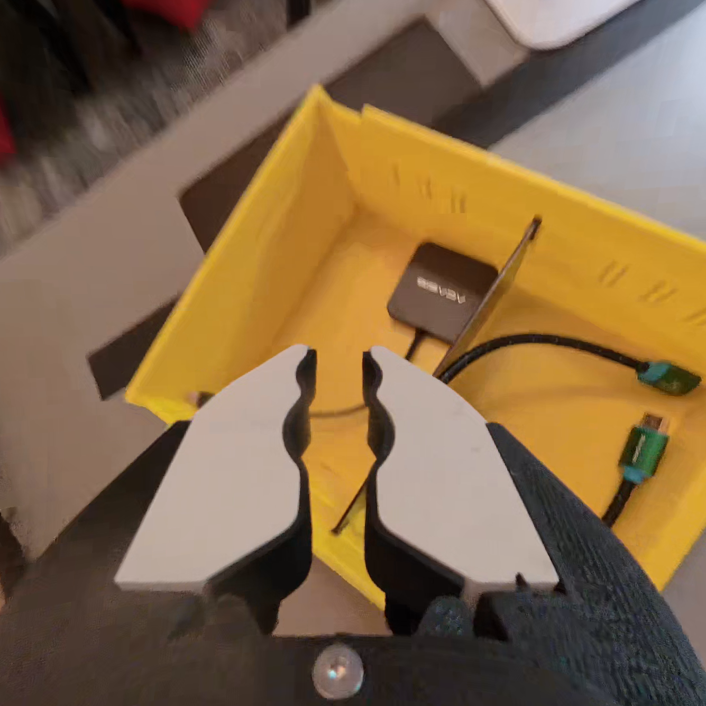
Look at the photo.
[request] which of pixel (695, 490) and pixel (171, 586) does the camera see from farther away
[reply] Pixel (695, 490).
[request] In this picture, how far from the camera is pixel (472, 240)?
[reply] 287 millimeters.
[request] Pixel (244, 220) or pixel (194, 470): which one is nearer the camera?
[reply] Pixel (194, 470).
[request] Give me the direct distance from pixel (244, 220) to pixel (171, 586).
[reply] 223 millimeters.
[request] How far from the camera would you say pixel (538, 81) is?
[reply] 331 millimeters.
[request] Give me the direct distance from pixel (603, 100) to pixel (538, 81).
[reply] 48 millimeters.
[request] Camera distance of pixel (603, 100)?
[reply] 316 millimeters.
[request] Quick check: how far is pixel (194, 470) from pixel (695, 490)?
[reply] 249 millimeters.
